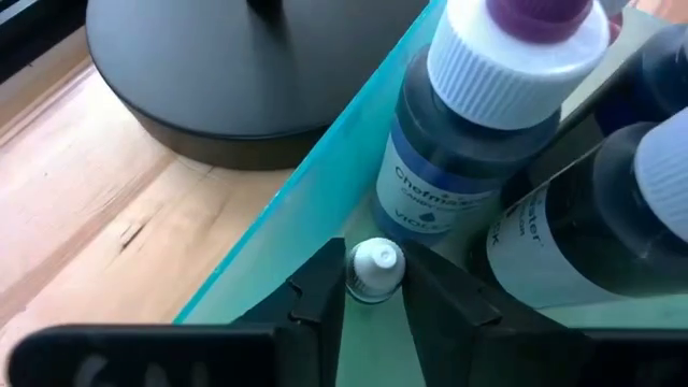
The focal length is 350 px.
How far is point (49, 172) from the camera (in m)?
0.150
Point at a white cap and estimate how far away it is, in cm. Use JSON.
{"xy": [505, 79], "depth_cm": 5.8}
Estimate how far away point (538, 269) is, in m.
0.094
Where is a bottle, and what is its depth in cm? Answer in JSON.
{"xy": [484, 95], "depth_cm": 6.2}
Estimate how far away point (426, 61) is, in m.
0.076
